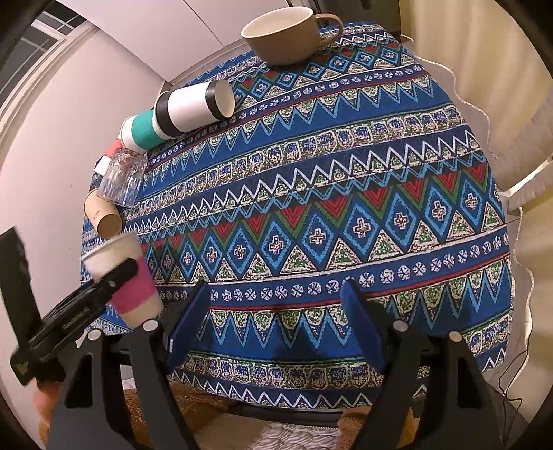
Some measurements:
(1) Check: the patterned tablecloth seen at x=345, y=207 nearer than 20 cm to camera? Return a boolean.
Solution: true
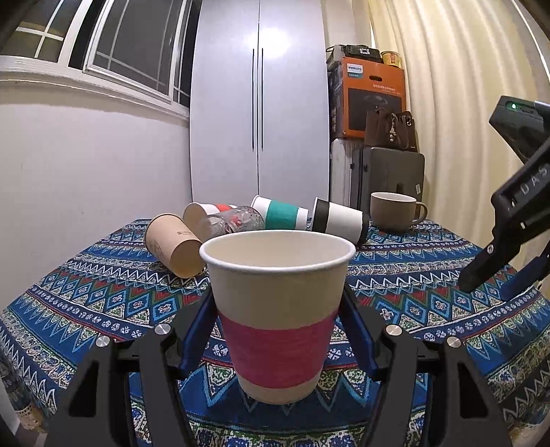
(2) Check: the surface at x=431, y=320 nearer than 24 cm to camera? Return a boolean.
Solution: true
